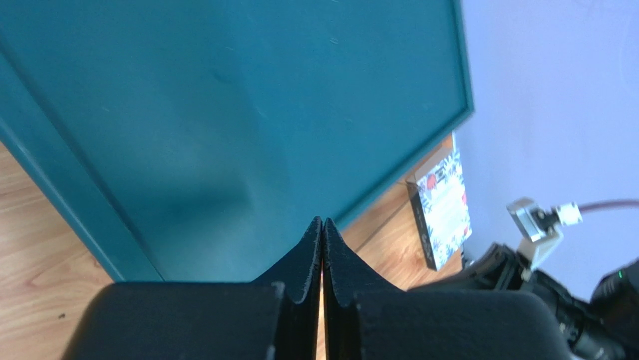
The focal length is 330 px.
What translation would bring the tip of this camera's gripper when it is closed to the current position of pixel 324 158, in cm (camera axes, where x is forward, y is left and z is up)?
(5.7, -0.1, 3.5)

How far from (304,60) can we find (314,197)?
0.082 meters

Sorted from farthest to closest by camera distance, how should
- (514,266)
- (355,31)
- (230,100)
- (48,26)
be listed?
1. (514,266)
2. (355,31)
3. (230,100)
4. (48,26)

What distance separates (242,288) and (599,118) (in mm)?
642

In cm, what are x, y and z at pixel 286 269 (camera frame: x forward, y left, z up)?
(8.8, 1.0, -2.3)

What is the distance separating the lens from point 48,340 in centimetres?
25.0

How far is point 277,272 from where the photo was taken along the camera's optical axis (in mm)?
86

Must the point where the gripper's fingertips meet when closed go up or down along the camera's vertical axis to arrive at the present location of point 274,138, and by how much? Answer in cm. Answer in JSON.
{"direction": "up", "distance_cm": 4.4}

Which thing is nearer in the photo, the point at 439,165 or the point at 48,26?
the point at 48,26

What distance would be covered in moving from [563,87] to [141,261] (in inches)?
24.32

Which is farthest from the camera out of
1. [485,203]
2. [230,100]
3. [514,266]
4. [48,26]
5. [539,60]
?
[485,203]

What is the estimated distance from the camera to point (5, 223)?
0.227 metres

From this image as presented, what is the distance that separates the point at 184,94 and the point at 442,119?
228 mm

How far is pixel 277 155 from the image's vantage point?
18.3cm

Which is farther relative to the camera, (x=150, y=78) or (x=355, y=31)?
(x=355, y=31)

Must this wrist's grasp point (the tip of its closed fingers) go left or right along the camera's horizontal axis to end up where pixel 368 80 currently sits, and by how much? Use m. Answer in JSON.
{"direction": "right", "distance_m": 0.032}

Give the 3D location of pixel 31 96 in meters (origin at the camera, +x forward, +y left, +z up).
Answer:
(0.113, 0.103, 0.030)

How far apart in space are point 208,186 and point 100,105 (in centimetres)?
5.5

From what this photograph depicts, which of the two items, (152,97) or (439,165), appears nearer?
(152,97)

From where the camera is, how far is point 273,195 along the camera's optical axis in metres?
0.184

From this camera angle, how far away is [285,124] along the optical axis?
0.184 m

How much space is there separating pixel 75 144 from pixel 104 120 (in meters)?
0.014

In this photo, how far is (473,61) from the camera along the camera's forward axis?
1.912 ft

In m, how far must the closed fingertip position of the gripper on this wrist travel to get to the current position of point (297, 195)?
0.050

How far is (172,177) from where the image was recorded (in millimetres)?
147

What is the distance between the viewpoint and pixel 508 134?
59.5 centimetres

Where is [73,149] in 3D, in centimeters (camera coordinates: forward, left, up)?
(12.2, 9.5, 1.3)
